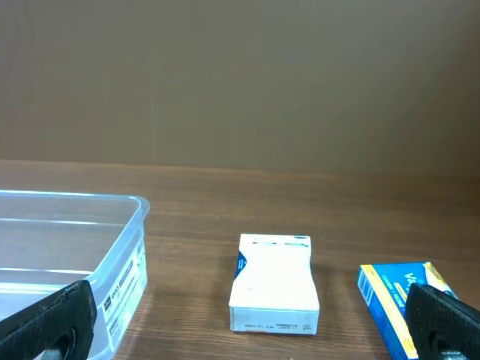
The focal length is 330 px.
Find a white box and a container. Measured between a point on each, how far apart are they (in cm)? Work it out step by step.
White box: at (274, 305), depth ≈ 28.3 cm
Container: at (32, 240), depth ≈ 34.9 cm
Difference in the image plane ≈ 26.3 cm
Depth difference = 34.9 - 28.3 = 6.6 cm
Distance = √(difference in the image plane² + depth difference²) = √(26.3² + 6.6²) = 27.1 cm
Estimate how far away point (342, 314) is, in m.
0.324
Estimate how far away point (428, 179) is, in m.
0.623
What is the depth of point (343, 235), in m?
0.448
